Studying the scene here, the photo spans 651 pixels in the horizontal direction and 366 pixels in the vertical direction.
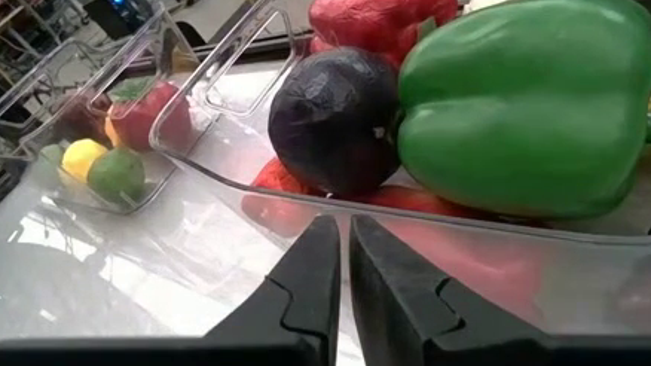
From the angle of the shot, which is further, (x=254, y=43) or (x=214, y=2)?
(x=214, y=2)

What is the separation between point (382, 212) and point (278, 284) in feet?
0.40

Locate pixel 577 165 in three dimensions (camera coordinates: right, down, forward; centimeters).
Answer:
(7.5, -0.5, 14.8)

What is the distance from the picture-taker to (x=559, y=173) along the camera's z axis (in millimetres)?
151

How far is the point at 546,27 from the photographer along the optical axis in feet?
0.48

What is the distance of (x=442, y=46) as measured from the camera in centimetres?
16.8

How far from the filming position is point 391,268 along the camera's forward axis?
0.08 metres

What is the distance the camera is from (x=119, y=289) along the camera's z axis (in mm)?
334

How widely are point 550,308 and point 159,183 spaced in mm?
324

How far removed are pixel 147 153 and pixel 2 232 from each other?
8.90 inches

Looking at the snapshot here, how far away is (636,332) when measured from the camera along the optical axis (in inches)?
6.67

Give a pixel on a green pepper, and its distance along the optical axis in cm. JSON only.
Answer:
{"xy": [529, 109], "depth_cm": 15.2}

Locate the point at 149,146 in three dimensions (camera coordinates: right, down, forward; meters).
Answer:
(-0.161, -0.033, 0.427)

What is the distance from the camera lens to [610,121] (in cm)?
14.5

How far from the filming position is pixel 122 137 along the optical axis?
423 mm

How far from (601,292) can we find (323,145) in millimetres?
115

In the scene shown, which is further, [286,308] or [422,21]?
[422,21]

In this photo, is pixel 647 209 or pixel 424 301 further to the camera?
pixel 647 209
